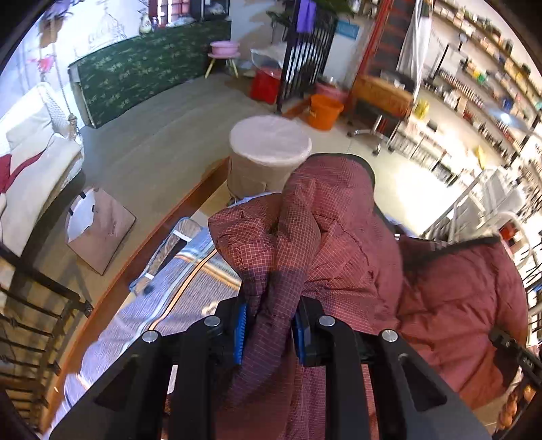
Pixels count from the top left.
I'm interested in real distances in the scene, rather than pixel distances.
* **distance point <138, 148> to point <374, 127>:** 2.0 m
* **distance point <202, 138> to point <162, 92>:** 1.1 m
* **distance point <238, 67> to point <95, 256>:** 2.6 m
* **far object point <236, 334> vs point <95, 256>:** Point <95, 256>
